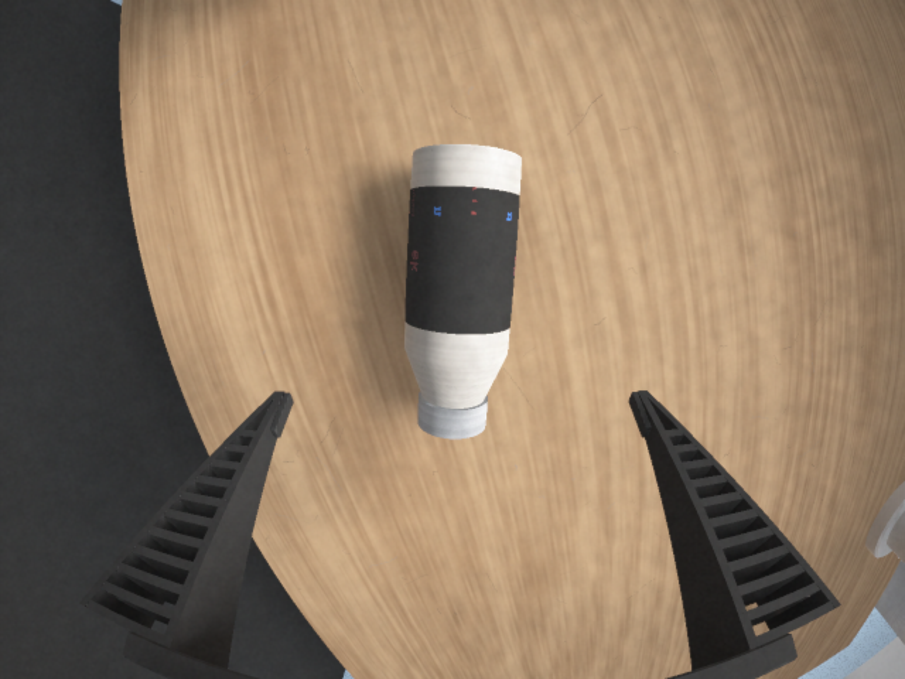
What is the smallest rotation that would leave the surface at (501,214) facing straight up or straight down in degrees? 40 deg
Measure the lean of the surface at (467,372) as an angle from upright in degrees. 64 deg
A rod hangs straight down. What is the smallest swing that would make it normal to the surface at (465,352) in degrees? 11 deg
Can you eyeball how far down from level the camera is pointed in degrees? 75 deg
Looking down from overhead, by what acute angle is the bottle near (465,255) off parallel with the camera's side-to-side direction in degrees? 87 deg
